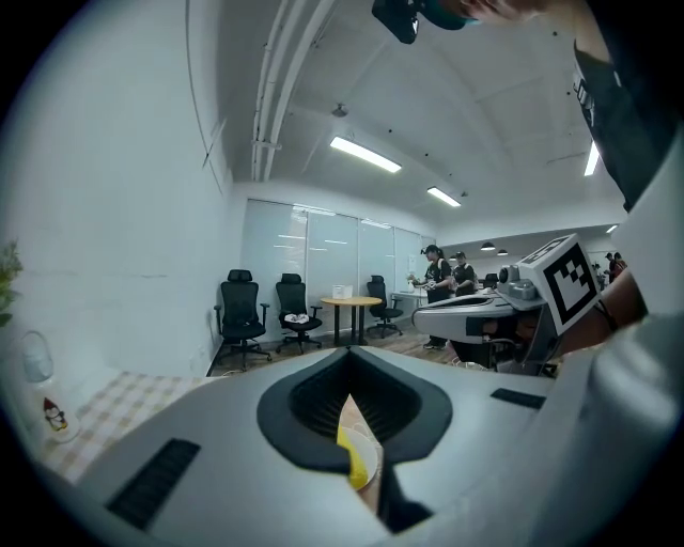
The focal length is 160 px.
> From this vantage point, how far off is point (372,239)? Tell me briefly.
The camera is separated from point (372,239) by 3.44 m.
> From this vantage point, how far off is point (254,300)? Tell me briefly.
The camera is separated from point (254,300) by 2.08 m.
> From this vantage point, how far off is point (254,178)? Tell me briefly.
The camera is separated from point (254,178) by 2.33 m.
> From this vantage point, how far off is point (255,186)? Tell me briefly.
The camera is separated from point (255,186) by 2.40 m.
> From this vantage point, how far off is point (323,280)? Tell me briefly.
The camera is separated from point (323,280) by 2.87 m.
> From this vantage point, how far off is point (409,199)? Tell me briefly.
The camera is separated from point (409,199) by 3.95 m.
